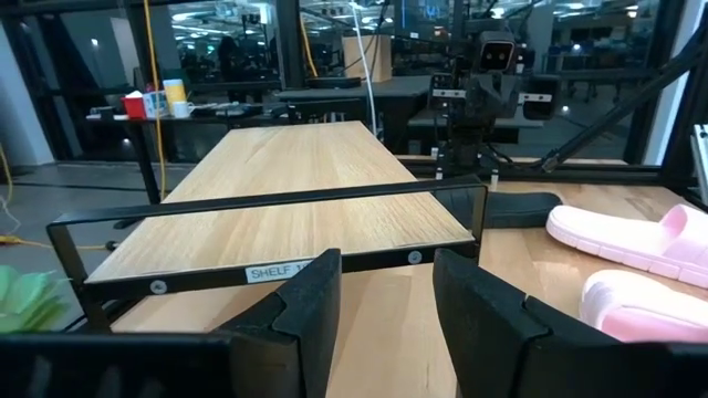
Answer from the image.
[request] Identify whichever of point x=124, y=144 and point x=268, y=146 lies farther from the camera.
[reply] Point x=124, y=144
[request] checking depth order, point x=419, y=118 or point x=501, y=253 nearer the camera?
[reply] Point x=501, y=253
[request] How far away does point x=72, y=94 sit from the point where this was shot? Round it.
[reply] Roughly 360 centimeters
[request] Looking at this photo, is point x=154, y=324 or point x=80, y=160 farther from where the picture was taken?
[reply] Point x=80, y=160
